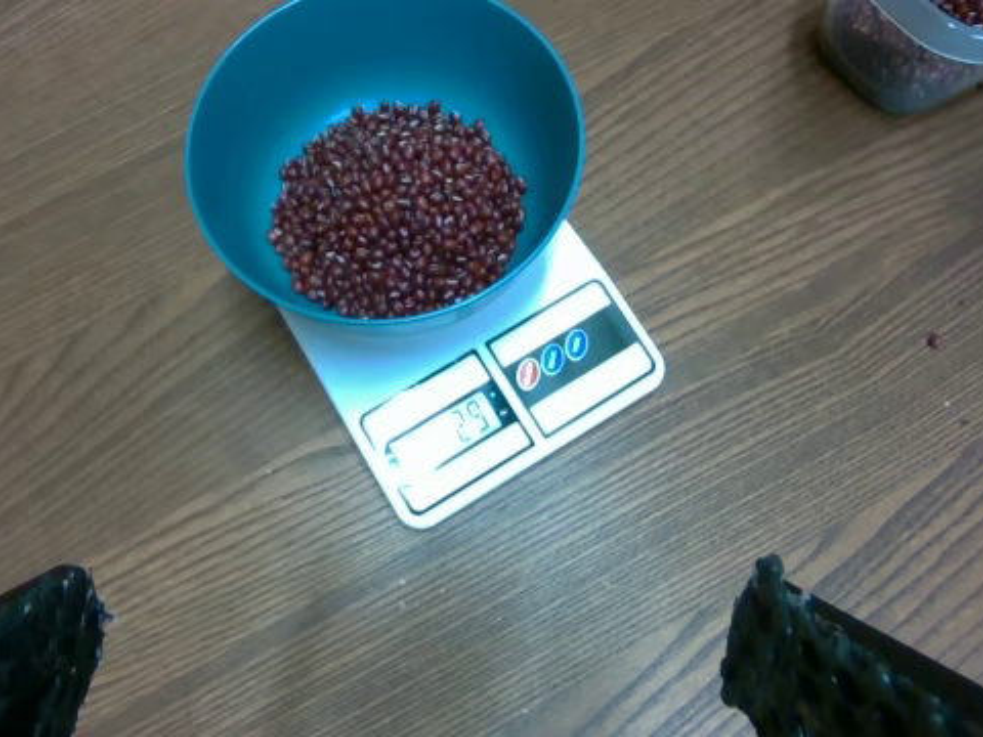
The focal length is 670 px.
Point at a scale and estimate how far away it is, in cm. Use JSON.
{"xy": [347, 367], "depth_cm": 33.2}
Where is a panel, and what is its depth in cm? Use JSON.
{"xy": [572, 353], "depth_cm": 33.1}
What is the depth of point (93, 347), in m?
0.37
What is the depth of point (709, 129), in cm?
38.5
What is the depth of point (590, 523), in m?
0.33
